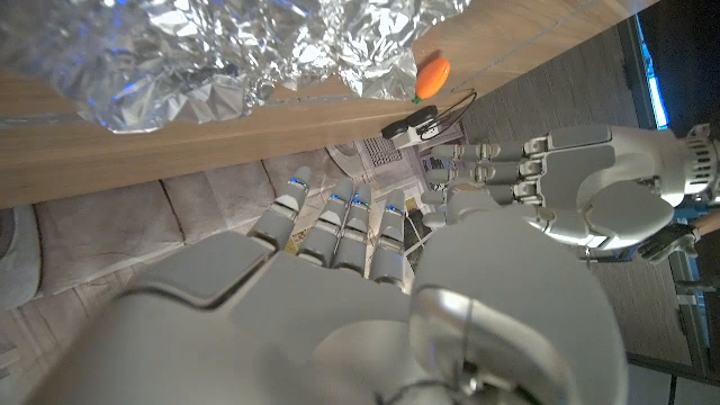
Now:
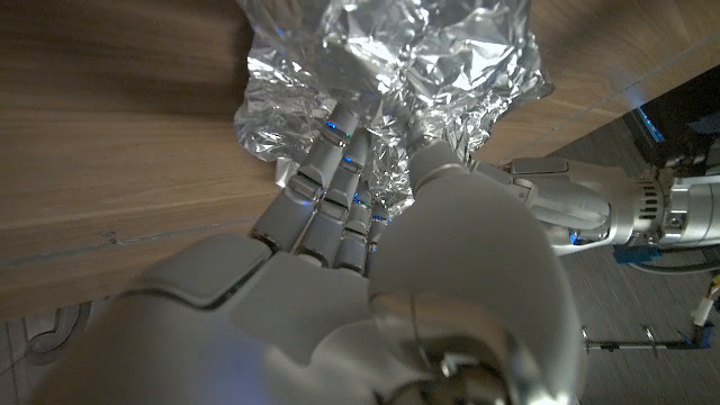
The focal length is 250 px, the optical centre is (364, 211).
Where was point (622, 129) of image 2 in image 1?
[616, 51]
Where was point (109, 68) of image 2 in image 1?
out of view
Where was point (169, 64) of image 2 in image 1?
out of view
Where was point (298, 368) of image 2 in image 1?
moved
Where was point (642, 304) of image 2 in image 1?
hidden
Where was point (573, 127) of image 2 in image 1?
[577, 26]
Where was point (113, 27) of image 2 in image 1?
out of view
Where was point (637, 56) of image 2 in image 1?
out of view
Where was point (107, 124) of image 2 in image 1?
out of view
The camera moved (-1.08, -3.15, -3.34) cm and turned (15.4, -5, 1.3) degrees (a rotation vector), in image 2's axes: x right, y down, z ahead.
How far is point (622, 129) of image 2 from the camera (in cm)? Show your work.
In image 1: (616, 51)
Lens distortion: small, but non-square pixels can throw off triangulation
Depth by eye ≈ 151.8 cm
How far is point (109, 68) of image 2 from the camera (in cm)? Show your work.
In image 1: out of view, so can't triangulate
Depth by eye ≈ 11.5 cm
